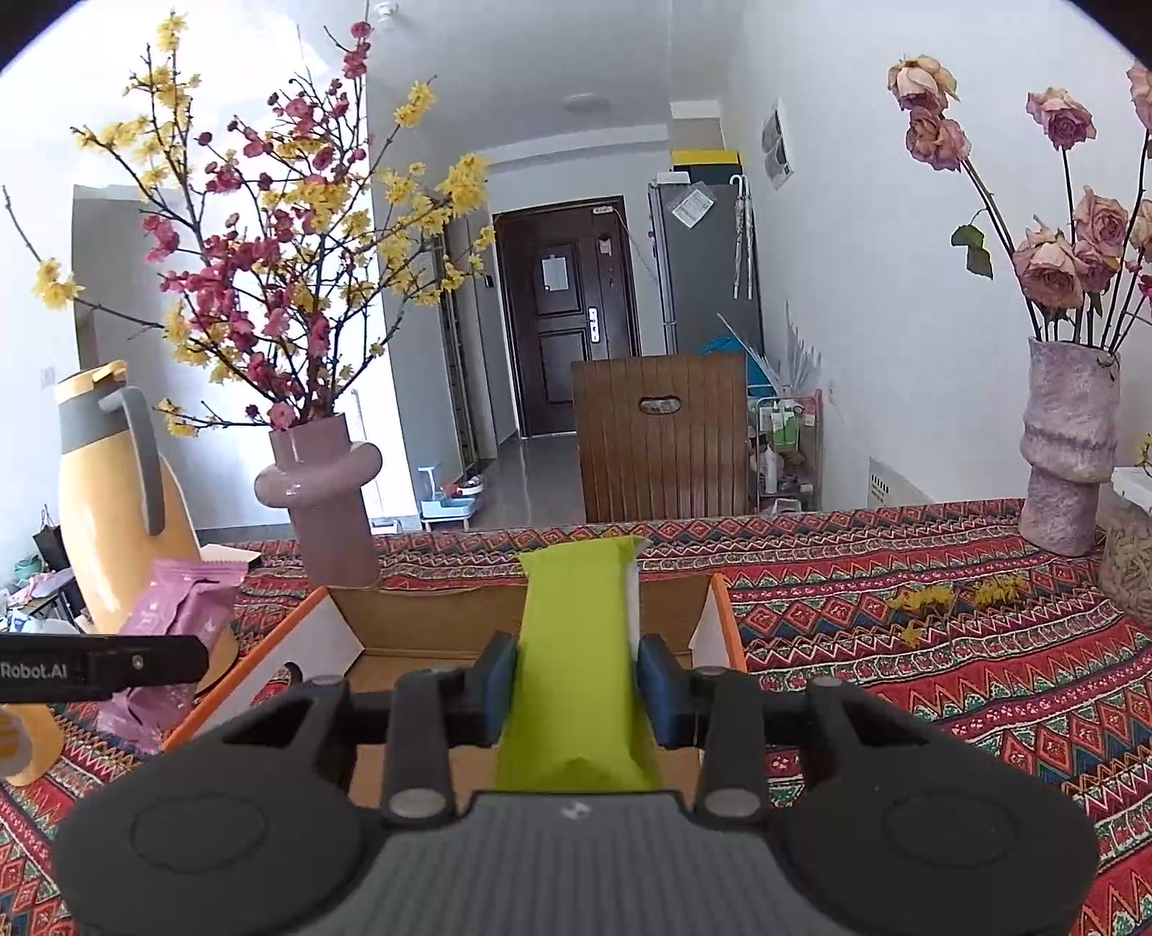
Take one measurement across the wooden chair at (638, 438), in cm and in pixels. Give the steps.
True size ≈ 37.5 cm
Edges: (577, 442), (746, 433)
Size in pixels = √((746 − 577)² + (442 − 433)²) = 169 px
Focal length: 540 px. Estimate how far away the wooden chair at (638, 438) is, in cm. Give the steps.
Distance = focal length × true size ÷ size in pixels = 540 × 37.5 ÷ 169 = 119.8 cm
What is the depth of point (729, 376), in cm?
109.4
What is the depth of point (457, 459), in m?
3.48
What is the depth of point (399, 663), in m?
0.42
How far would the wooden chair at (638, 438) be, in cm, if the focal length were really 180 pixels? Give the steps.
Distance = focal length × true size ÷ size in pixels = 180 × 37.5 ÷ 169 = 39.9 cm
